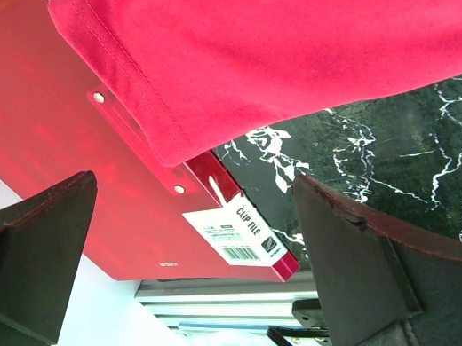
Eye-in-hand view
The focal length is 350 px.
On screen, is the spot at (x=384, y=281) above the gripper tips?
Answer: no
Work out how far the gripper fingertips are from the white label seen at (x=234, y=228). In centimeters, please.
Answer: 12.3 cm
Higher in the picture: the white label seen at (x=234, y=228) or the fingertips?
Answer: the fingertips
